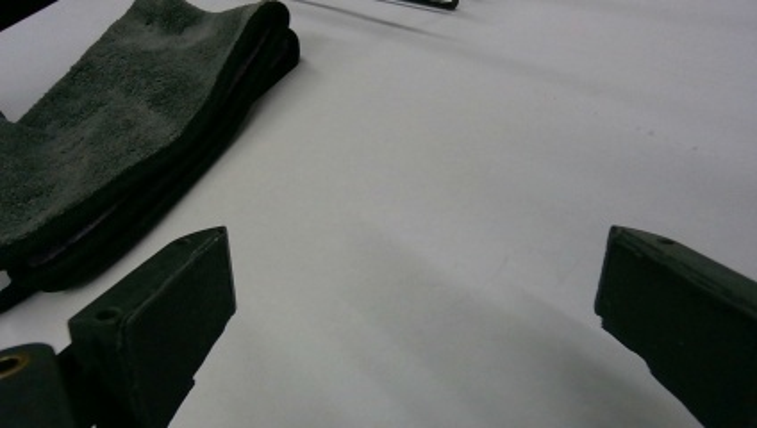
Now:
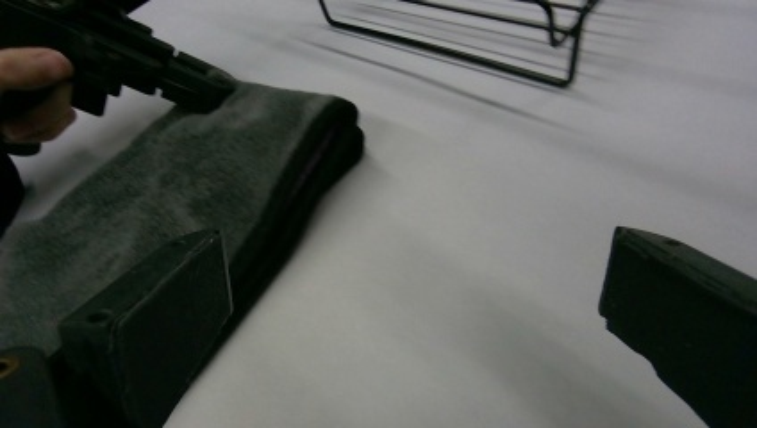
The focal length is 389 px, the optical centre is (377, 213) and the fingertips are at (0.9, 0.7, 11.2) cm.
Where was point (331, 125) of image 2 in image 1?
[267, 24]
